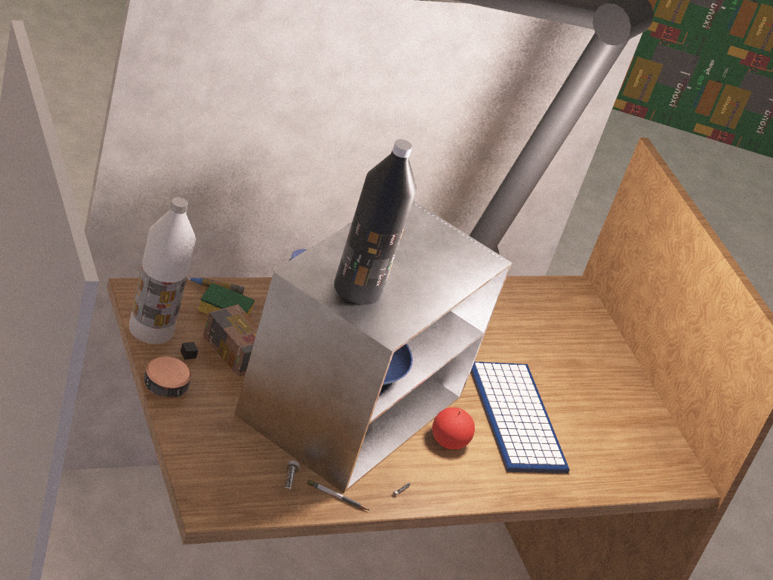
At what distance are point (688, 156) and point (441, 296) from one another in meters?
2.996

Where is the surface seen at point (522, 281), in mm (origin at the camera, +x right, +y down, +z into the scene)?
(299, -19, 3723)

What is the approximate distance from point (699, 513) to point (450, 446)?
565 mm

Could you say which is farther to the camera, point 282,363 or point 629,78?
point 629,78

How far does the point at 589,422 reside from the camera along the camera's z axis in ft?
11.167

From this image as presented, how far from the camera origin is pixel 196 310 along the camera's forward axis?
3.362 meters

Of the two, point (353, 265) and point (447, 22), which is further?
point (447, 22)

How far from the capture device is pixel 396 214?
2.825m

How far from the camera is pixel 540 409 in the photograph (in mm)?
3370

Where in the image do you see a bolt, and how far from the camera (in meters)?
(291,470), 3.054 meters

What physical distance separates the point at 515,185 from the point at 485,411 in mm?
449

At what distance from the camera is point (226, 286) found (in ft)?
11.224

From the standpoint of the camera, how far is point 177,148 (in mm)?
3428

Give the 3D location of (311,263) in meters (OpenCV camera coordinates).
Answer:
(-0.133, -0.046, 2.992)

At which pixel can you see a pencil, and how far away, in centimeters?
(336,495), 304.9 centimeters

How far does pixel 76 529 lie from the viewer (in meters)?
3.808

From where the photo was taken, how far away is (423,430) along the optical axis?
3257mm

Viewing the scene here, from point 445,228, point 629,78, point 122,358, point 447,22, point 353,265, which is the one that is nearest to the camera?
point 353,265

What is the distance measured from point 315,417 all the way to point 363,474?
0.525 ft
